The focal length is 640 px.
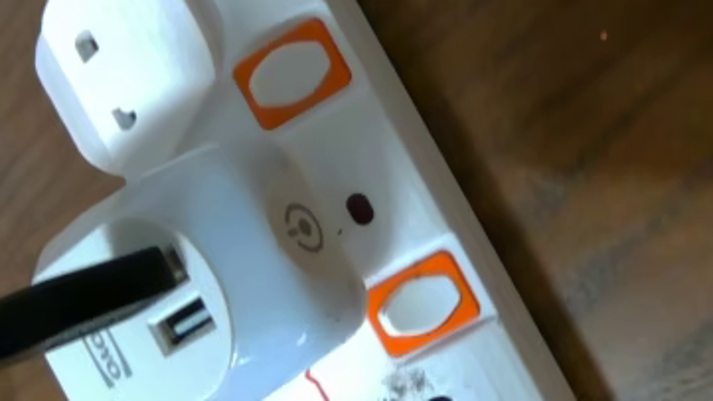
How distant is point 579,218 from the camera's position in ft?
0.440

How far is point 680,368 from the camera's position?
129 millimetres

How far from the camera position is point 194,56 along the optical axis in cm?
13.7

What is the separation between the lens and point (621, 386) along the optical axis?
5.35 inches

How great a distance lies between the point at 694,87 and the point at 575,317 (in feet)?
0.175

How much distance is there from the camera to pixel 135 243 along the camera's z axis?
114mm

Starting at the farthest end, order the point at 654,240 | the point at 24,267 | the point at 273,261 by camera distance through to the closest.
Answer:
the point at 24,267 > the point at 654,240 > the point at 273,261

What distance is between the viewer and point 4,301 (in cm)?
9.1

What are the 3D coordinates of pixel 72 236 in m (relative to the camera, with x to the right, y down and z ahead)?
(-0.054, 0.007, 0.127)

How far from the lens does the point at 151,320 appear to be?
0.380ft

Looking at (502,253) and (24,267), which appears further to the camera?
(24,267)

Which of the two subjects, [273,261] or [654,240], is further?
[654,240]

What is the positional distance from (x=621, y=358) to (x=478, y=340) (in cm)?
3.4

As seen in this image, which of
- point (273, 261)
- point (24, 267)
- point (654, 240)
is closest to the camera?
point (273, 261)

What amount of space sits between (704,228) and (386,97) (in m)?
0.070

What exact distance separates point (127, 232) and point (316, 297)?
0.115 feet

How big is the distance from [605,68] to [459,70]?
3.1 centimetres

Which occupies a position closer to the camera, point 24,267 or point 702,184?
point 702,184

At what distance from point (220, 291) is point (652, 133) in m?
0.088

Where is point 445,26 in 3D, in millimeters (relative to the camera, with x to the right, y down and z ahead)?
(20, -37, 141)

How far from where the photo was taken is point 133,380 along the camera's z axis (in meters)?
0.121

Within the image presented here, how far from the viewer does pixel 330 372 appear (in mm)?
140

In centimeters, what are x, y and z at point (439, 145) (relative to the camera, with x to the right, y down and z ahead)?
(1.9, -1.2, 14.6)
